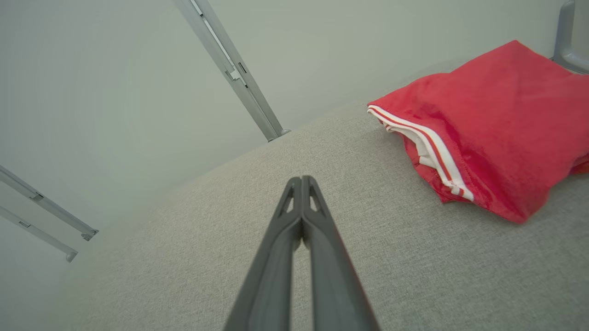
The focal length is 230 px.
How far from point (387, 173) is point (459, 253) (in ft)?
0.365

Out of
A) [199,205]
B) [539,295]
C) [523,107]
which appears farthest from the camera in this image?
[199,205]

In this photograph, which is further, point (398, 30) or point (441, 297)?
point (398, 30)

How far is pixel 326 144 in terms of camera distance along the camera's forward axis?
37.5cm

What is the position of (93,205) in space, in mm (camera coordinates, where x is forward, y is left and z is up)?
(968, 876, -178)

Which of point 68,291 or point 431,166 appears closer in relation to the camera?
point 431,166

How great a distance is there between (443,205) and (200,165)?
83.5cm

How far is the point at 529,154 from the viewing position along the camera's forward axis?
159mm

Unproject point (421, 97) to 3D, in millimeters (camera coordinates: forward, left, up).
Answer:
(251, -143, 76)

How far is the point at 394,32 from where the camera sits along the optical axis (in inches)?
25.59

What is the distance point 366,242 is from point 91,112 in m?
0.946

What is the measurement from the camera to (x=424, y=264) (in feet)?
0.610

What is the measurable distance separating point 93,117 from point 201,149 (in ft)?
1.199

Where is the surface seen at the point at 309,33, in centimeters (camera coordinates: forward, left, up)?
(64.7, -4.7, 37.7)

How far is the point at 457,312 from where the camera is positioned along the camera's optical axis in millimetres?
157

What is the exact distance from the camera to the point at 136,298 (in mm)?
314

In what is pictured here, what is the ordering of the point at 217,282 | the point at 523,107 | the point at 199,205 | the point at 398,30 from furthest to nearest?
the point at 398,30 > the point at 199,205 > the point at 217,282 > the point at 523,107

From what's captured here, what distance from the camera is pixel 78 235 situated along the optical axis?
3.429 feet

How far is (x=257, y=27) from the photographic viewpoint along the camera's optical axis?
0.634m

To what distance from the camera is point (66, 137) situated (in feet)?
2.573

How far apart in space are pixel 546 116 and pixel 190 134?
0.853 meters

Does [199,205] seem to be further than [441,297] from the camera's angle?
Yes

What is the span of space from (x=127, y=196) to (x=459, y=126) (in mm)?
1149
